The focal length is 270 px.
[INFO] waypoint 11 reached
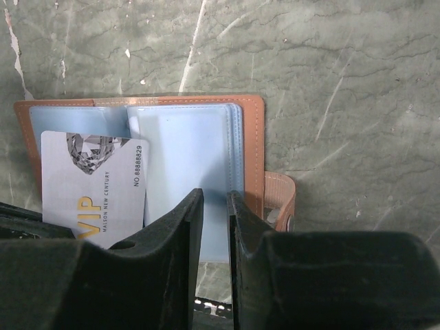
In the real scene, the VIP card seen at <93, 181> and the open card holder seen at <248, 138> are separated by 9.1 centimeters, point to point.
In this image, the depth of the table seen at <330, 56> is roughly 12.4 centimeters.
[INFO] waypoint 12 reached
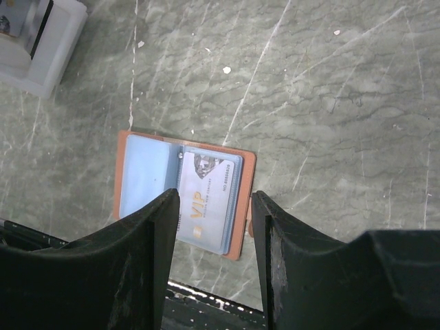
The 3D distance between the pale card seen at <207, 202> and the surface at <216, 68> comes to 12.9 centimeters.
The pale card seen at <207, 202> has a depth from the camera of 25.7 centimeters.
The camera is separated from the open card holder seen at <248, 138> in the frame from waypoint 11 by 14.1 centimeters.
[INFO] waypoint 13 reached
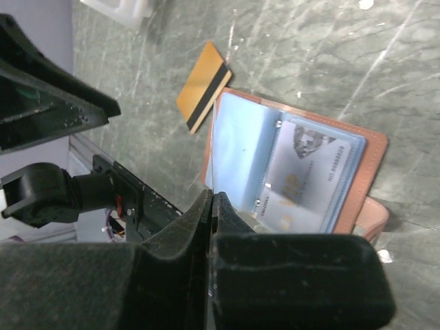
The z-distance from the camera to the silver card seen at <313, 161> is 18.9 centimeters.
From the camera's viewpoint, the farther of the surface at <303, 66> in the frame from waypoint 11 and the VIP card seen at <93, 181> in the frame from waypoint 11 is the VIP card seen at <93, 181> in the frame from waypoint 11.
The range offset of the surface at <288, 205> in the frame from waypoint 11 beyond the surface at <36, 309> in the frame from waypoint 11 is 11.5 centimeters.
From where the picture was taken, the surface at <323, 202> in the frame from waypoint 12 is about 22.4 centimeters away.
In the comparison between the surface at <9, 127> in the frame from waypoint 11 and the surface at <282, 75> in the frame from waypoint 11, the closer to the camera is the surface at <282, 75> in the frame from waypoint 11.
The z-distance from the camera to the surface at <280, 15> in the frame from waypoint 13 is 20.9 centimeters.
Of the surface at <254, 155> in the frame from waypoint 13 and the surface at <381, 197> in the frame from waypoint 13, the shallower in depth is the surface at <381, 197> in the frame from waypoint 13.
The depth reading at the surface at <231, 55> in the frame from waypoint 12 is 25.2 centimeters.
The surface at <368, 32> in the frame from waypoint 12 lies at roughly 20.4 centimeters from the camera.
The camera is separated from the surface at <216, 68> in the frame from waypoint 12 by 25.9 centimeters.
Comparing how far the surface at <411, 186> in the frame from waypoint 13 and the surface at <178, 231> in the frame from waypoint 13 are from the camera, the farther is the surface at <411, 186> in the frame from waypoint 13.
